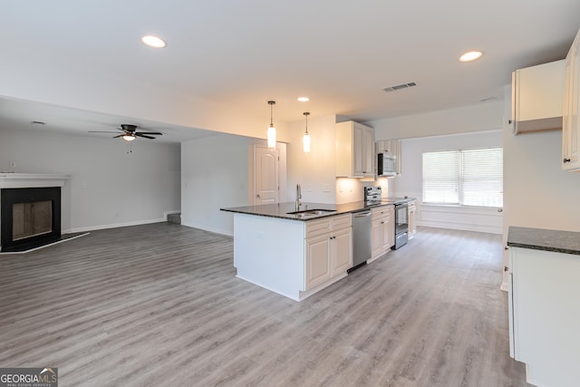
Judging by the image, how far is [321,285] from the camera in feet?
11.0

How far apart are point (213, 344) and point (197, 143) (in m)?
5.94

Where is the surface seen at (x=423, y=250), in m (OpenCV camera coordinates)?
(2.54, 1.08, 5.12)

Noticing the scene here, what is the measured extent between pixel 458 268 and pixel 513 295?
8.18 feet

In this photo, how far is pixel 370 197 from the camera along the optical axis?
550 centimetres

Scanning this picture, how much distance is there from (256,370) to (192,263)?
2757 millimetres

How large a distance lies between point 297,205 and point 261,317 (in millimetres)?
1720

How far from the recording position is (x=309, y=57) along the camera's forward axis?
8.46ft

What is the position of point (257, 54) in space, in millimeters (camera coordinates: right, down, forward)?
(-301, -1296, 2520)

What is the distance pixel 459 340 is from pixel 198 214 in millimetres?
6358

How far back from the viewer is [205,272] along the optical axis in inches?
154

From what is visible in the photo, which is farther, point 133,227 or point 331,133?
point 133,227

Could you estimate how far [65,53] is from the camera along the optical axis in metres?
2.51

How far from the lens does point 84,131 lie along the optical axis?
19.9 feet

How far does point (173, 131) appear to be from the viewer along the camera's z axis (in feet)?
19.5

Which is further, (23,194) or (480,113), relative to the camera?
(23,194)

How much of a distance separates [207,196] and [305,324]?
5.17 meters

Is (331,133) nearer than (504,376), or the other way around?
(504,376)

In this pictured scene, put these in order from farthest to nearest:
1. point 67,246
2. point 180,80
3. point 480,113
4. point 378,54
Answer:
point 67,246 > point 480,113 > point 180,80 > point 378,54

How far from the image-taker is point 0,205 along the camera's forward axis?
16.7 ft

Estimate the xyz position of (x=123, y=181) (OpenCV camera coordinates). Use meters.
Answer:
(-4.69, -0.33, 7.60)

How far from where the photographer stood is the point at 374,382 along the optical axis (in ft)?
5.89

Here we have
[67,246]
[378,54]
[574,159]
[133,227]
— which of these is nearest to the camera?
[574,159]
